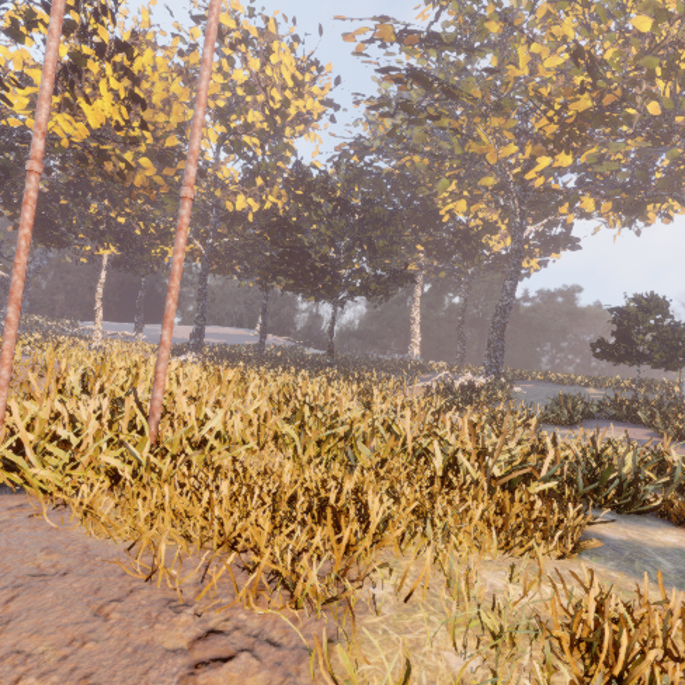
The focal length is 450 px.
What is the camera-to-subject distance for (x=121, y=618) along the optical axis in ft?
9.81

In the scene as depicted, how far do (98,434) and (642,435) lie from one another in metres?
18.4

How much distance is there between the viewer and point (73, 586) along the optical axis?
3295 millimetres

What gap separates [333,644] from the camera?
2.93 m

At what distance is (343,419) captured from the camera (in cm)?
919

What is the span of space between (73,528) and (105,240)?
45.7 m

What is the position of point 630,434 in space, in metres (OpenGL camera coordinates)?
(10.73, -3.52, -17.52)

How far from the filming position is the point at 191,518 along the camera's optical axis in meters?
4.60

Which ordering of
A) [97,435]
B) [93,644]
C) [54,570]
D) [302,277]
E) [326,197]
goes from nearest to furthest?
[93,644], [54,570], [97,435], [302,277], [326,197]

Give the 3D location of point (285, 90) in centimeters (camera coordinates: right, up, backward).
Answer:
(-578, 2451, -4510)

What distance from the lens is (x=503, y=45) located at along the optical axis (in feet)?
83.8

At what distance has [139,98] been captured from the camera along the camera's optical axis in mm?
21822

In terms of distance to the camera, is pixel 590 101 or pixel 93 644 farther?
pixel 590 101

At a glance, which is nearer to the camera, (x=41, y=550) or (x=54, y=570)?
(x=54, y=570)

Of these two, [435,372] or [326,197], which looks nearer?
[326,197]

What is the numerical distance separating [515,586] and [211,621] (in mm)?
2607

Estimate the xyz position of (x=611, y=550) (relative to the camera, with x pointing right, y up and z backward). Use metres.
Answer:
(3.10, -2.44, -5.33)

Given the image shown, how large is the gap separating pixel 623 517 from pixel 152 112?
113ft

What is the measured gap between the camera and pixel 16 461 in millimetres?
5625

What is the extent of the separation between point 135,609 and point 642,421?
22118 mm

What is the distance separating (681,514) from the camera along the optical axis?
286 inches

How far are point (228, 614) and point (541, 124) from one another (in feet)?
102

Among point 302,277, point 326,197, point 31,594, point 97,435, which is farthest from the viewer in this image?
point 326,197
